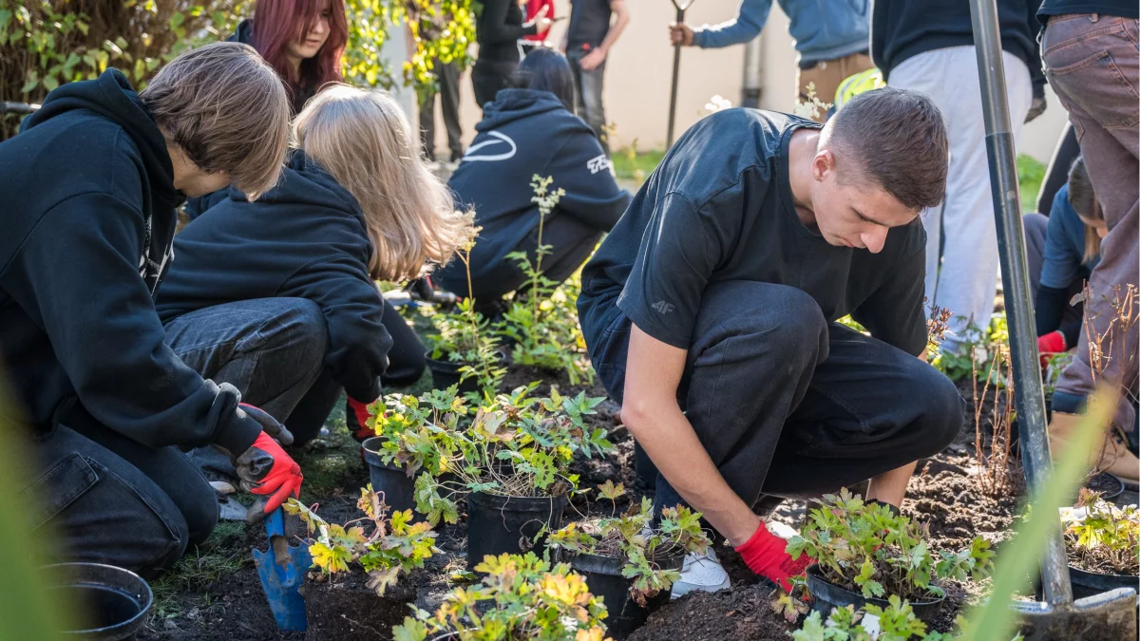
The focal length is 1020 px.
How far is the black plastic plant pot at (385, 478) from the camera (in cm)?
253.7
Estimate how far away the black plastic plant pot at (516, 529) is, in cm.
221.3
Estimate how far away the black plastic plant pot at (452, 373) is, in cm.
347.7
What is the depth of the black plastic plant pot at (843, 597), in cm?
182.7
